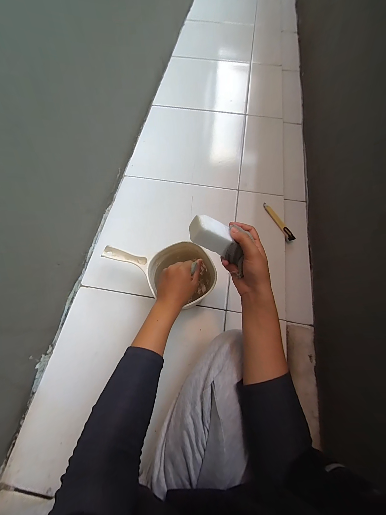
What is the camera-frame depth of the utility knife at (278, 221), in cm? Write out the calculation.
Edges: (264, 202), (292, 241)
Real size across the view ≈ 14.8 cm
Size in the image = √((292 - 264)² + (241 - 202)²) = 48 px
Focal length ≈ 200 px
Distance = focal length × real size / size in the image = 200 × 14.8 / 48 = 61.7 cm
